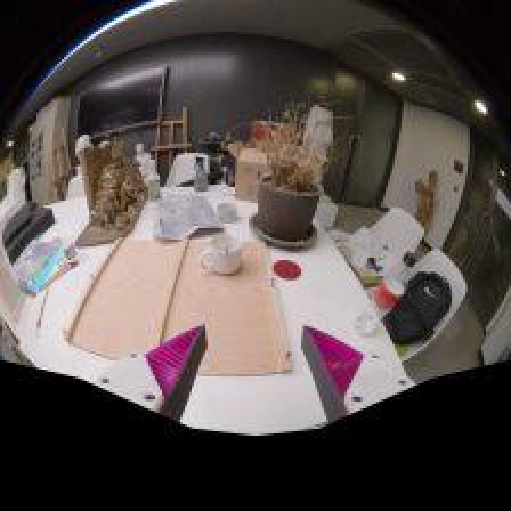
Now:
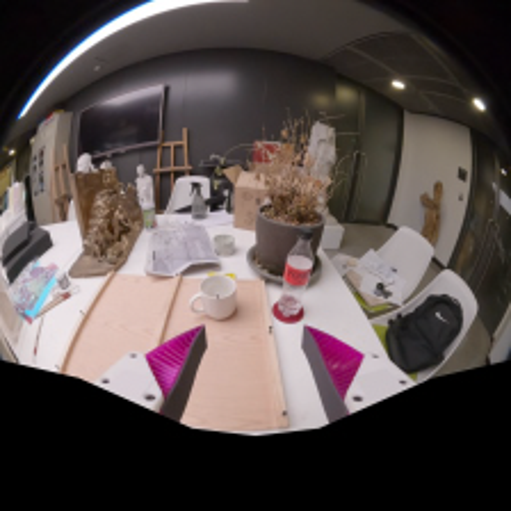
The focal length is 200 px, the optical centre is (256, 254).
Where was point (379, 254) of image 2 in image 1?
[372, 232]
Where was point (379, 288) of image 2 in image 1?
[370, 262]
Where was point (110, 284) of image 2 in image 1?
[119, 249]
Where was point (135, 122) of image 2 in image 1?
[135, 102]
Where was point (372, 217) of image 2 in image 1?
[367, 200]
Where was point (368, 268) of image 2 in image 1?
[360, 243]
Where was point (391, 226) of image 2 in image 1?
[384, 210]
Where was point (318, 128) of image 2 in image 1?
[316, 111]
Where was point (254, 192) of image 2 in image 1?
[255, 166]
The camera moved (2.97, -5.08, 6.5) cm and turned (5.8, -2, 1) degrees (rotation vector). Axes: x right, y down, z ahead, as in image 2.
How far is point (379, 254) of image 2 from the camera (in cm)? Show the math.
Match in image 1: (372, 232)
Lens distortion: too large to triangulate
Estimated depth ≈ 130.3 cm
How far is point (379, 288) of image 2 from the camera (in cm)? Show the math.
Match in image 1: (370, 262)
Lens distortion: too large to triangulate
Estimated depth ≈ 98.1 cm
